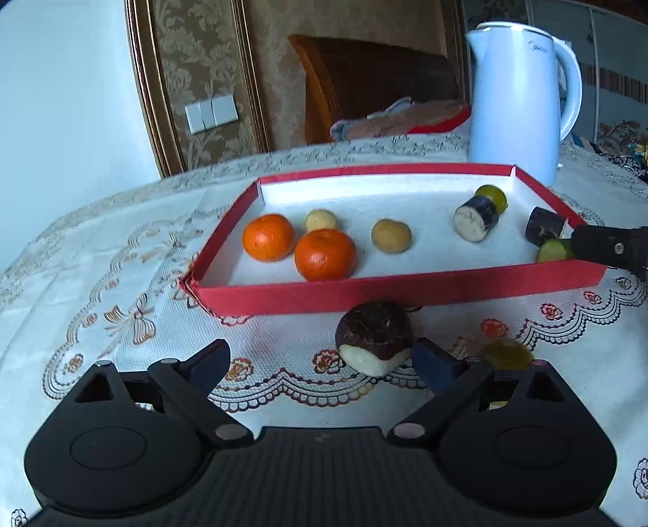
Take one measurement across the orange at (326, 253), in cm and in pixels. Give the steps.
Physical size ≈ 4.3 cm
Endpoints: (294, 255), (355, 253)
Size in the image = sqrt((355 - 294)^2 + (255 - 253)^2) = 61 px
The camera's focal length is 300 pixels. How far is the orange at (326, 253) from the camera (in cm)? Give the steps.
Distance = focal length * physical size / size in the image = 300 * 4.3 / 61 = 21.1 cm
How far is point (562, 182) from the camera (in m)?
0.346
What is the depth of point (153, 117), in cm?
68.5
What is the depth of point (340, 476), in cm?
4.7
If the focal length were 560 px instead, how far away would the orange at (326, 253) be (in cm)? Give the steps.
Distance = focal length * physical size / size in the image = 560 * 4.3 / 61 = 39.5 cm
